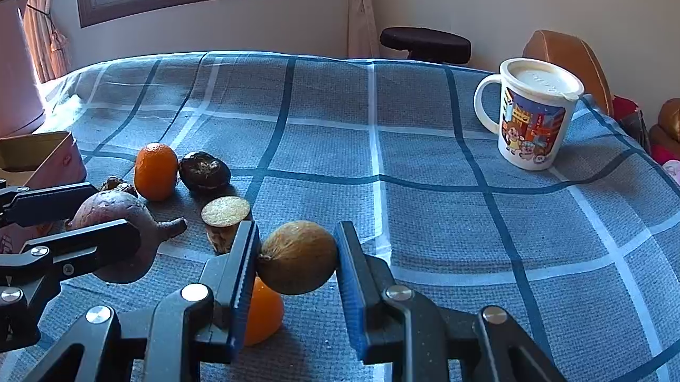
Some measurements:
How wide does the hand have to open to take the small brown round fruit seen at (299,256)? [metres] -> around 0.025 metres
How far from the camera would you say the orange seen at (156,170) is? [metres] -> around 0.240 metres
